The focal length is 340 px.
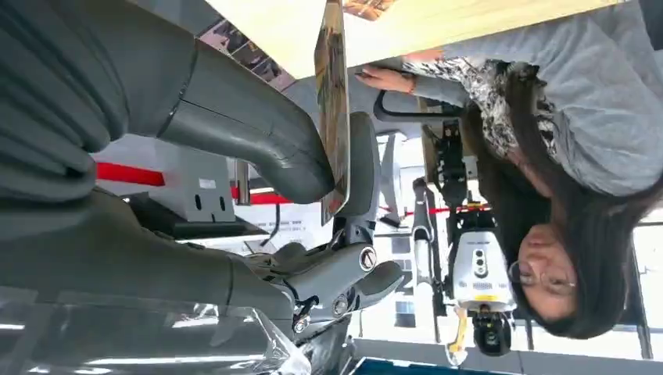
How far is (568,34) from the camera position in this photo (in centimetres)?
48.9

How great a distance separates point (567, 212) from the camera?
603mm

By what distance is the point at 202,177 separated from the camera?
1.061m

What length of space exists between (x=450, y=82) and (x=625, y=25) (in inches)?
15.09

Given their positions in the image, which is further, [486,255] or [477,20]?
[486,255]

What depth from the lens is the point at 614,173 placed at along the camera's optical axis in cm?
52.5

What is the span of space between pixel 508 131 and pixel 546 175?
0.109 meters

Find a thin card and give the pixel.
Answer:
[332,102]

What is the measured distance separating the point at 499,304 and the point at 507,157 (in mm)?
1179

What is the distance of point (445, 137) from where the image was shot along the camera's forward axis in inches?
72.29

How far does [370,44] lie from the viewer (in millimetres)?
520

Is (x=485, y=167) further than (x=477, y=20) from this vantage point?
Yes

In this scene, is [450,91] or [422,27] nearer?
[422,27]

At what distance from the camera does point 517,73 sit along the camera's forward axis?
0.607 meters

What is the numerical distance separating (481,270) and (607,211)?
1146mm

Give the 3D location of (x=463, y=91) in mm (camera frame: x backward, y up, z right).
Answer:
(-853, 251, 332)

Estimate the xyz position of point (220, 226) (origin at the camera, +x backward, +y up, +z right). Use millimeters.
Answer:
(-1083, -117, -357)

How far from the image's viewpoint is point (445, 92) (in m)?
0.869
